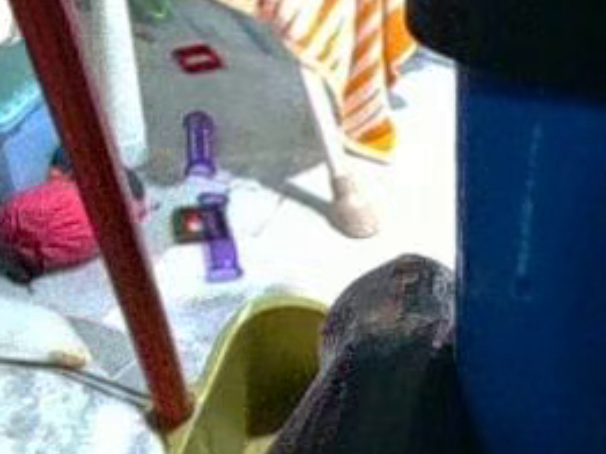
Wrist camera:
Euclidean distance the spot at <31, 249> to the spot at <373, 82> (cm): 52.0
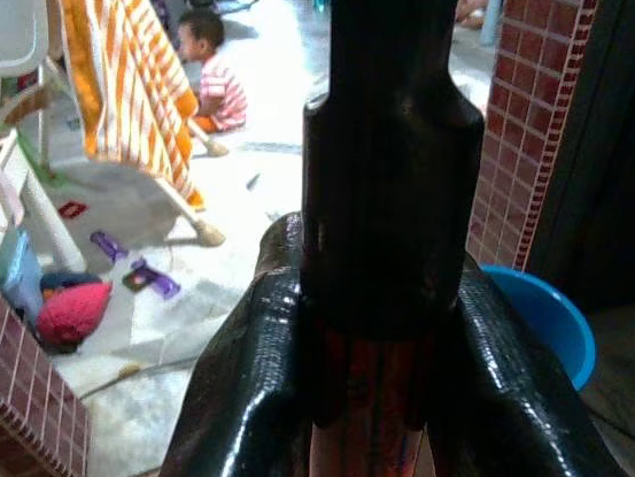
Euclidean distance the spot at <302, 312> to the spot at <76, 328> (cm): 111.0
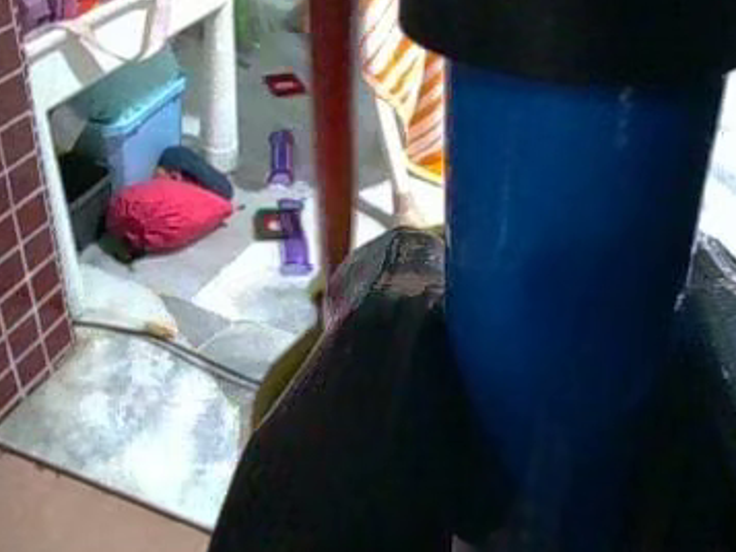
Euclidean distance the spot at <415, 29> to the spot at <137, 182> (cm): 135.4
